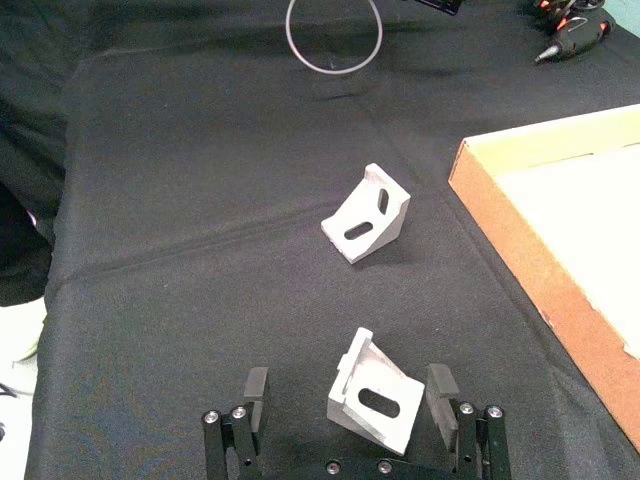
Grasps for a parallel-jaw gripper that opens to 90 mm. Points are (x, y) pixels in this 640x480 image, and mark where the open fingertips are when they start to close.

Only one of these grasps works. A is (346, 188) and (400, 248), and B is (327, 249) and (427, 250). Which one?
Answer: A

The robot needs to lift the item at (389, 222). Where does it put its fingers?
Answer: [[344, 187], [397, 254]]

